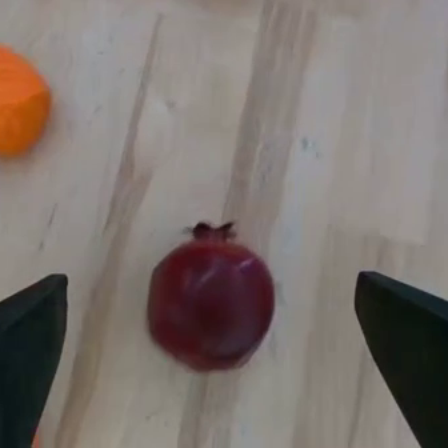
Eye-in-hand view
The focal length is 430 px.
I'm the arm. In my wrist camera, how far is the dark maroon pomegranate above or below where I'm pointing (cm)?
down 1.9

